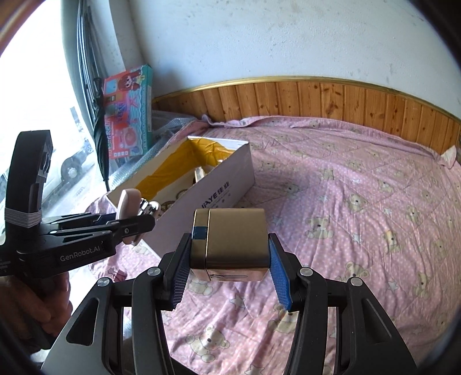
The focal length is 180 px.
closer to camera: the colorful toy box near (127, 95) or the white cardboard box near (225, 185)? the white cardboard box
